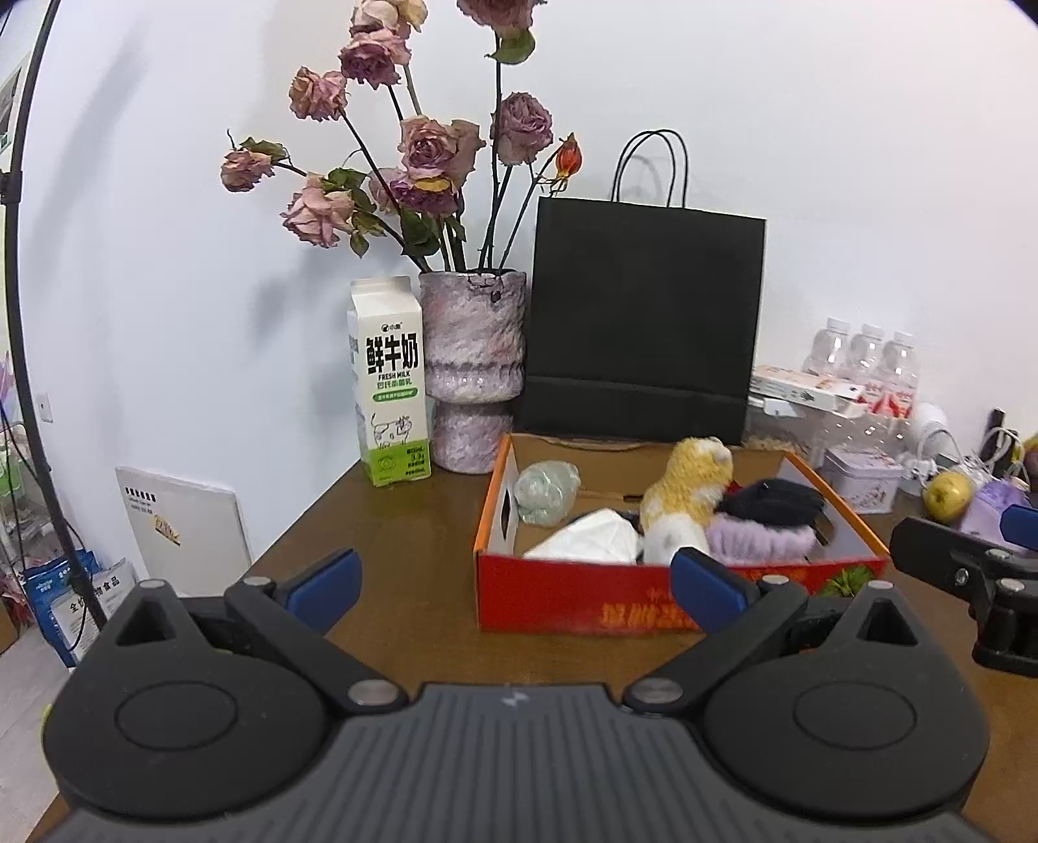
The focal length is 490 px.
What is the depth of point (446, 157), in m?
0.379
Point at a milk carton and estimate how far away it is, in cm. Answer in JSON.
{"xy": [383, 317], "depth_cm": 49.3}
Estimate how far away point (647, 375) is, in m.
0.519
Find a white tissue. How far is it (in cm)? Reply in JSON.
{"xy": [603, 537], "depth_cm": 41.2}
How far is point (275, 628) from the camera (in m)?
0.073
